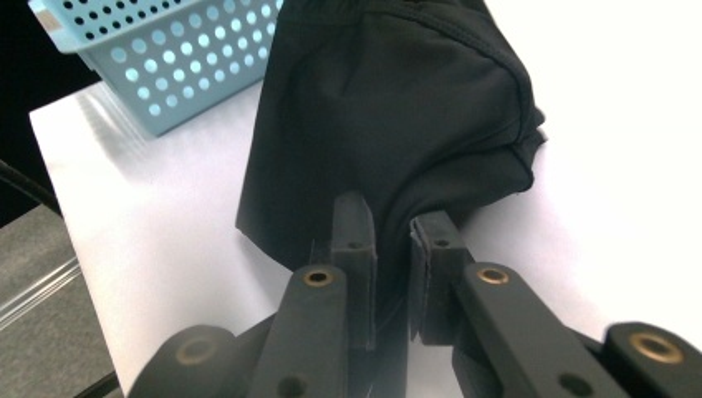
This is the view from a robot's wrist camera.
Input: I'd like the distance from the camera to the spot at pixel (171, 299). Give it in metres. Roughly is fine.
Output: Looks like 0.20m.
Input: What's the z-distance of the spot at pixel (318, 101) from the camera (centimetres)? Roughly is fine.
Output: I'd say 16cm.
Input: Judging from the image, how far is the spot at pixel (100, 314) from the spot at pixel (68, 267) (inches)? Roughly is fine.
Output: They're about 51in apart.
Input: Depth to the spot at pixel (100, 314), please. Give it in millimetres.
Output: Roughly 199mm from the viewpoint.
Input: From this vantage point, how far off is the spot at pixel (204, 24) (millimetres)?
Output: Depth: 276mm.
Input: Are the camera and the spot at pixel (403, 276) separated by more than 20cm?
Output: no
